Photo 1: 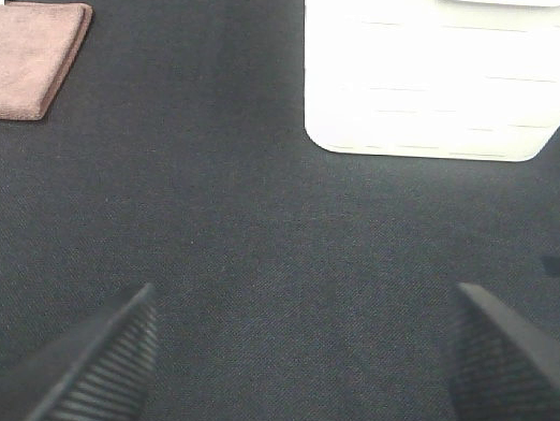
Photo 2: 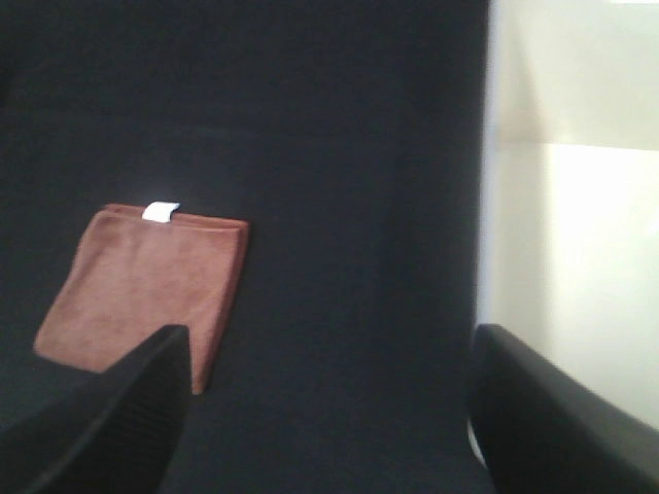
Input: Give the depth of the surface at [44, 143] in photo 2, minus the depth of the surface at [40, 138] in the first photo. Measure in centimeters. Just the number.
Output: 14.2
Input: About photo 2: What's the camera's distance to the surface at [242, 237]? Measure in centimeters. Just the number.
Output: 52.7
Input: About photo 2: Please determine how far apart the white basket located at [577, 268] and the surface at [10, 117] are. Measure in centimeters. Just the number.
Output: 66.2
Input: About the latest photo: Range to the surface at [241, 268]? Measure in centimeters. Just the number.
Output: 52.0
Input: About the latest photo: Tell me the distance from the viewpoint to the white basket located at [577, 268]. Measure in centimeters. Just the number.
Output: 47.4
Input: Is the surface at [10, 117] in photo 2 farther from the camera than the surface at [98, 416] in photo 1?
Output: Yep.
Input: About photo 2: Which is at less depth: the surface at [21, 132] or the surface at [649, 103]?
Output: surface at [649, 103]
